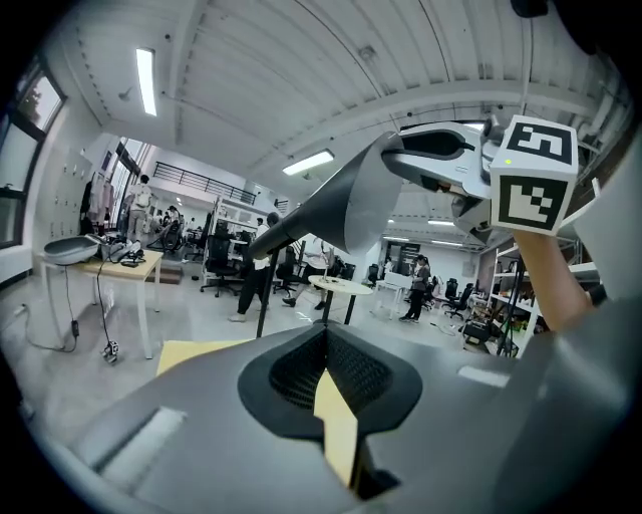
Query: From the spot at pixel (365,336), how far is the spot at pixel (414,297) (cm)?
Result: 609.1
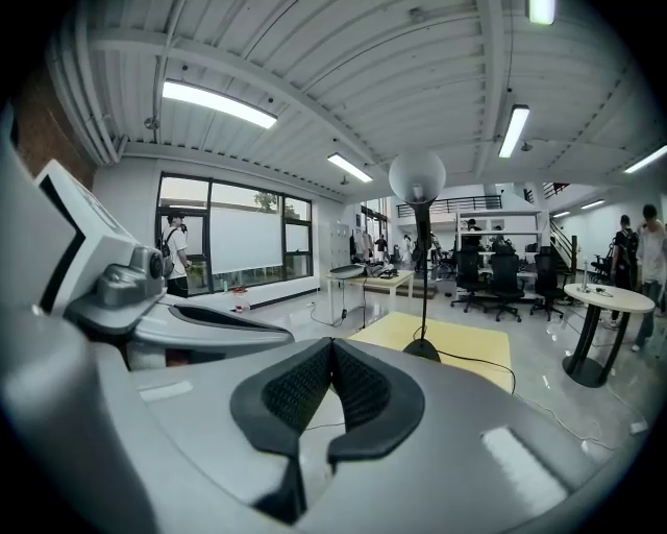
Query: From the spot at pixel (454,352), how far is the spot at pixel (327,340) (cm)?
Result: 58.2
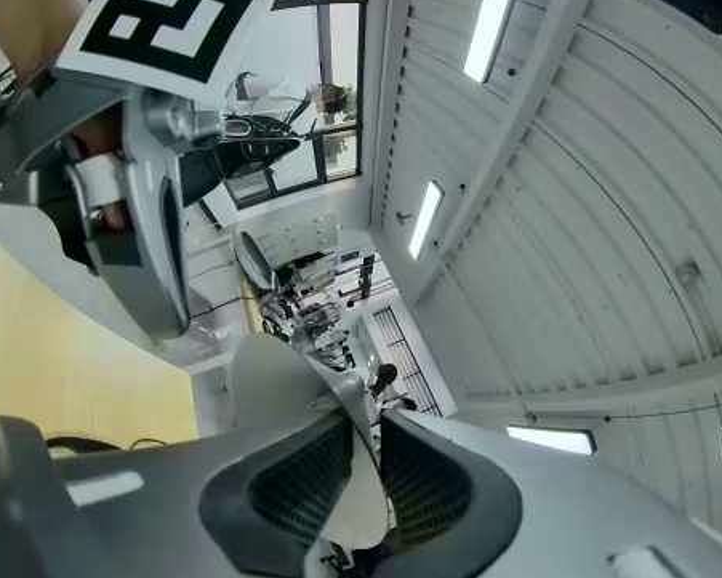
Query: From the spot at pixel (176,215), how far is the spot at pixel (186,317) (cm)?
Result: 6.2
